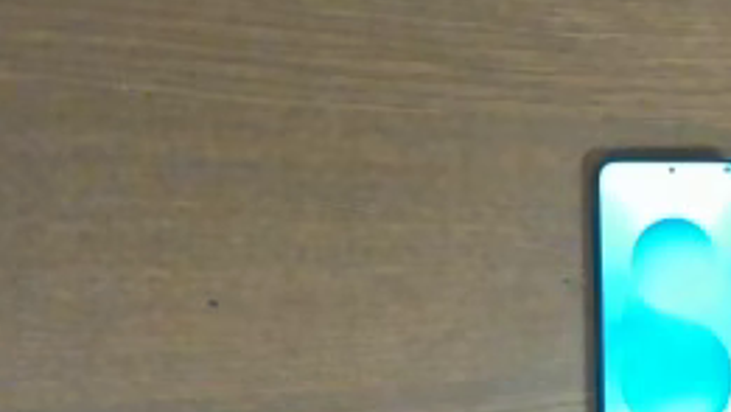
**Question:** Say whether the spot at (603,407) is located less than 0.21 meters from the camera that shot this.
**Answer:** no

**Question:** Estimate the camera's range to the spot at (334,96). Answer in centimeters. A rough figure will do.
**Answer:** 42 centimeters

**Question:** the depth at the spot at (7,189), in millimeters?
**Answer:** 413 millimeters

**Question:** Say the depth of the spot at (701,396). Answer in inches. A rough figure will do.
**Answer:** 16 inches

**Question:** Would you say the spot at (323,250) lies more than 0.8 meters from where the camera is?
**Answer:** no

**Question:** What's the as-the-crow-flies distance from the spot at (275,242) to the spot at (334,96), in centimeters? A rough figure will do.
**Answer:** 7 centimeters

